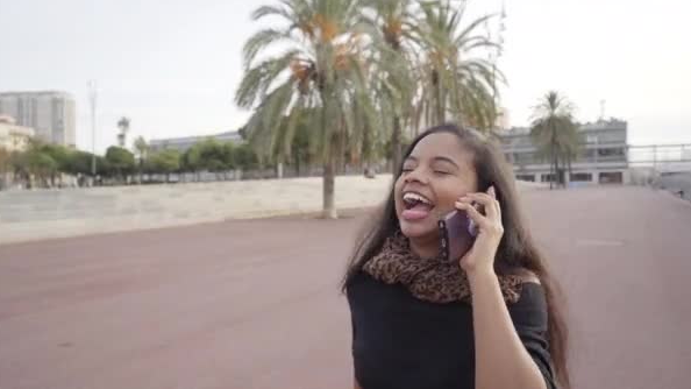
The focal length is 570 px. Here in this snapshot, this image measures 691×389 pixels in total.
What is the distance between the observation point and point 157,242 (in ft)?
44.7

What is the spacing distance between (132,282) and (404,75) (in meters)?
13.9

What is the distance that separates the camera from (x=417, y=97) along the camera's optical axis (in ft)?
77.7

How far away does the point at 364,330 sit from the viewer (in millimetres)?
1480

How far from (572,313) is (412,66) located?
17797mm

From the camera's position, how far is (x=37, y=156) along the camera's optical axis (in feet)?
173

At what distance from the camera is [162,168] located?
62469 millimetres

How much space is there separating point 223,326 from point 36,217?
13.8 meters

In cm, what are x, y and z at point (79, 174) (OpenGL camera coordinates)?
(-2755, 211, -5947)

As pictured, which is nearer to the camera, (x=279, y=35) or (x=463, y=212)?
(x=463, y=212)

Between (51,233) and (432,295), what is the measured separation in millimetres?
17256

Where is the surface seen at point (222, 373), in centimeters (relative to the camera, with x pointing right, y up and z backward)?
(-89, -129, -414)

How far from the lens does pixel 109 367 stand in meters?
4.32

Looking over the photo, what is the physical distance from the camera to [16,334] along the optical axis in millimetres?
5360

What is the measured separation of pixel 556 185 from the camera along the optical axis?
6781 cm

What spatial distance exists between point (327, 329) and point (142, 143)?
68655mm

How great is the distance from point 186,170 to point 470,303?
65948 mm

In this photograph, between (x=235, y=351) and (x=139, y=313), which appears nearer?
(x=235, y=351)

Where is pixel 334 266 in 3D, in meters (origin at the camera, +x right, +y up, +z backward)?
(-0.18, -1.18, -9.46)

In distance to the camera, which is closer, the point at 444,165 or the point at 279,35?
the point at 444,165

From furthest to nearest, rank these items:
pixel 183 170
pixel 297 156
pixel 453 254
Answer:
pixel 183 170 → pixel 297 156 → pixel 453 254

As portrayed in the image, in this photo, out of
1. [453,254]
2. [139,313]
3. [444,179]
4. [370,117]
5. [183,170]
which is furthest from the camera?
[183,170]

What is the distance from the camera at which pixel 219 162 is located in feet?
189
